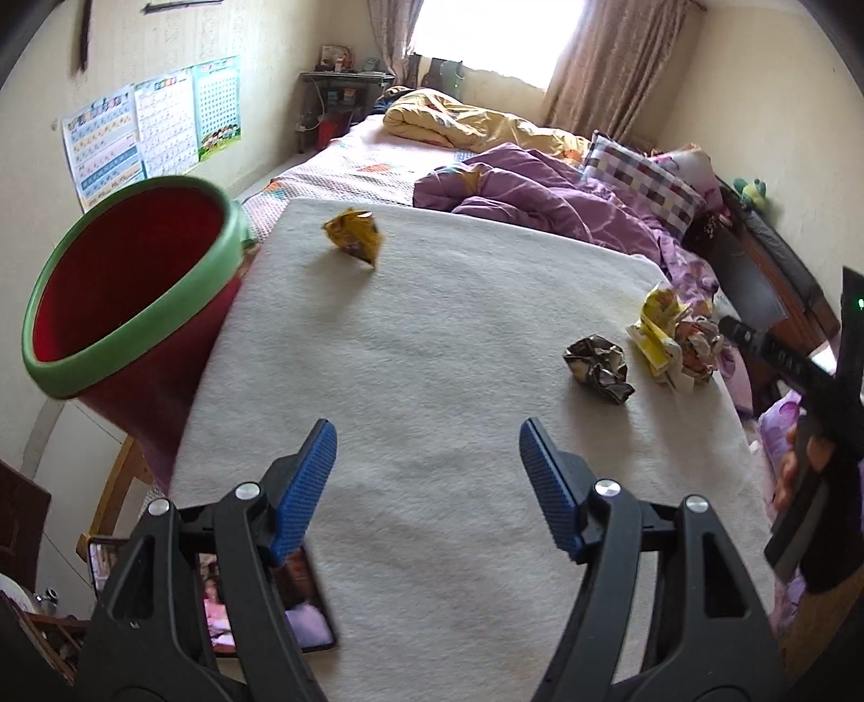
[request] In the real world, how wide is the yellow wrapper at 354,235?
[reply] Around 4.1 cm
[request] Which has the larger depth value, the yellow wrapper at 354,235 or the dark foil ball at 598,368?
[reply] The yellow wrapper
